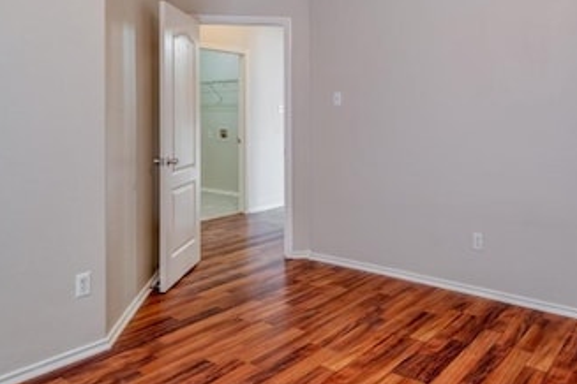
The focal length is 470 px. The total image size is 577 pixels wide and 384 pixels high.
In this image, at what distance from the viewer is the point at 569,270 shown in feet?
9.18

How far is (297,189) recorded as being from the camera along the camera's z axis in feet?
13.6

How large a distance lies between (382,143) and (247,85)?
9.51 ft

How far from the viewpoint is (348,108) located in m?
3.80

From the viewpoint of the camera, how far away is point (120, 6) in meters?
2.78

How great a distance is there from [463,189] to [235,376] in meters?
1.88

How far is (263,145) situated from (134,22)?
11.3ft

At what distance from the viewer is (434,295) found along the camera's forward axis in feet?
10.9

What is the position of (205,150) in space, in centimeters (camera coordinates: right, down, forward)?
(-122, -69, 751)

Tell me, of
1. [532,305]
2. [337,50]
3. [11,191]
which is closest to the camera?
[11,191]

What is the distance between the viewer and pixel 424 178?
342 centimetres

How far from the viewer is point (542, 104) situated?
275cm

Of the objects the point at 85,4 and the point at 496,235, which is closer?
the point at 85,4

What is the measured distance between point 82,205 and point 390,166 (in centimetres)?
212

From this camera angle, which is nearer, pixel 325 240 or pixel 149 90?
pixel 149 90

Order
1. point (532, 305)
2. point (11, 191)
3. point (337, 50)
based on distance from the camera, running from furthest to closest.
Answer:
point (337, 50) → point (532, 305) → point (11, 191)

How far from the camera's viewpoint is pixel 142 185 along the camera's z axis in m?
3.38

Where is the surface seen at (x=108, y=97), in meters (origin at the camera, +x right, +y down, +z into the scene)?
(-0.95, -0.53, 2.66)

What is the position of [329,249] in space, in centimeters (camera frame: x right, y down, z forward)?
(38, 47, 411)

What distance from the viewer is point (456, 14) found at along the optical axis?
10.0ft

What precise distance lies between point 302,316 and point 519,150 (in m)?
1.74

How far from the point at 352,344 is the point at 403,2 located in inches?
94.2

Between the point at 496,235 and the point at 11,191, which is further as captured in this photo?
the point at 496,235
